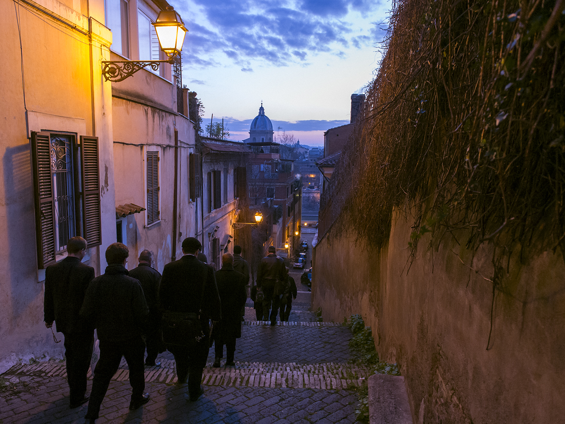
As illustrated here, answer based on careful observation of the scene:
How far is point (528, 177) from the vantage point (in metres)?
1.71

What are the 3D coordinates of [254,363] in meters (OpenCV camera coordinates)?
(-0.38, 2.06, 5.78)

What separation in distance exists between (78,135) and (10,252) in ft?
7.24

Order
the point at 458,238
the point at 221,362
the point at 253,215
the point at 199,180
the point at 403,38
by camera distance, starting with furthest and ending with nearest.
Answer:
the point at 253,215 → the point at 199,180 → the point at 221,362 → the point at 403,38 → the point at 458,238

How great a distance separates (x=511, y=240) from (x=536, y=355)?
469 millimetres

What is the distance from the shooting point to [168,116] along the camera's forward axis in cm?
1130

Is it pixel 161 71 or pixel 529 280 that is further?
pixel 161 71

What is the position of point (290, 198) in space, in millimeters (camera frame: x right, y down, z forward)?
(767, -1410, 43288)

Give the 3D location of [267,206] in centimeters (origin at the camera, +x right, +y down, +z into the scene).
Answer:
(-112, -42, 3167)

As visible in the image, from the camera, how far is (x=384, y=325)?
5326 millimetres

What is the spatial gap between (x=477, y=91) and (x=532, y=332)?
1174 mm

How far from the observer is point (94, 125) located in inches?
270

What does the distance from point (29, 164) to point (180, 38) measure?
3052mm

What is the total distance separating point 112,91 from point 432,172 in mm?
6671

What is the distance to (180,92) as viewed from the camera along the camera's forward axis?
12.7 m

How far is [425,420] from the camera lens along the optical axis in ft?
10.1

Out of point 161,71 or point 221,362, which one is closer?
point 221,362

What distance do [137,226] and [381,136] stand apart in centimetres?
628

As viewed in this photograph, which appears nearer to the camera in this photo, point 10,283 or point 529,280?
point 529,280

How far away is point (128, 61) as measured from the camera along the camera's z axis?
6689 millimetres

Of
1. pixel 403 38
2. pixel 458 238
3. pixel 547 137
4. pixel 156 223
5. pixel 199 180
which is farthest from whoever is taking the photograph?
pixel 199 180

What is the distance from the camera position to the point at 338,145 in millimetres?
22309

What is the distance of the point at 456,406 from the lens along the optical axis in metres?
2.50
